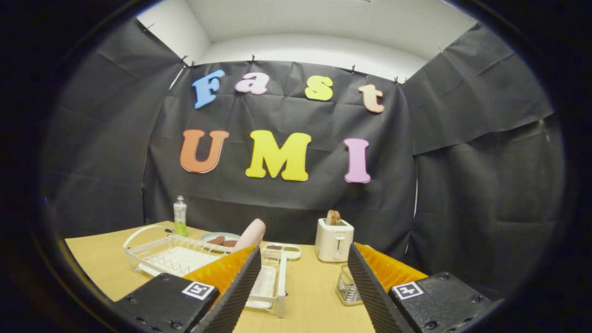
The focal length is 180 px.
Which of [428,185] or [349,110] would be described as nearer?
[428,185]

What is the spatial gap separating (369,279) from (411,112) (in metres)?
1.326

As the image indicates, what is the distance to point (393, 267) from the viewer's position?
3.20 inches

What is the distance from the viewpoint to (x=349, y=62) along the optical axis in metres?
1.173

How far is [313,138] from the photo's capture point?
1.018 m

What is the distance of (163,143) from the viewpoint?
2.874 ft

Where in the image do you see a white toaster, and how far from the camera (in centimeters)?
[333,240], 56.7 centimeters

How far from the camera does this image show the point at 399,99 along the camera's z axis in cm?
107.6

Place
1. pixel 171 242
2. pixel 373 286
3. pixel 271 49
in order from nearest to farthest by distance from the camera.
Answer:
pixel 373 286 → pixel 171 242 → pixel 271 49

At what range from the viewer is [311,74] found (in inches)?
43.74

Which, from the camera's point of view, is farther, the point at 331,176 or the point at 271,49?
the point at 271,49

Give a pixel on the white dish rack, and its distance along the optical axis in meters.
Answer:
[170, 255], 0.392 meters

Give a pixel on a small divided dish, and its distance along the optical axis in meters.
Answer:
[282,250], 0.651 meters

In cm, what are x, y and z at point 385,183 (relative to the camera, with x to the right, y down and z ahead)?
(54.5, 11.7, 97.8)

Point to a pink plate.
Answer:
(251, 234)

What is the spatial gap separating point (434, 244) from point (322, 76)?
4.712 feet

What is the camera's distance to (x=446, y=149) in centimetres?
68.0

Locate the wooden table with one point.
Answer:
(307, 310)

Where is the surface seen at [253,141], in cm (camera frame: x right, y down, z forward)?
(-24.4, -16.3, 98.2)

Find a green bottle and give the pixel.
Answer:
(180, 216)

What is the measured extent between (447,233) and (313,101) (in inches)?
46.88

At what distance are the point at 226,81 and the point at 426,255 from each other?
71.41 inches

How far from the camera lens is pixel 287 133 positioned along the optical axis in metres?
1.009
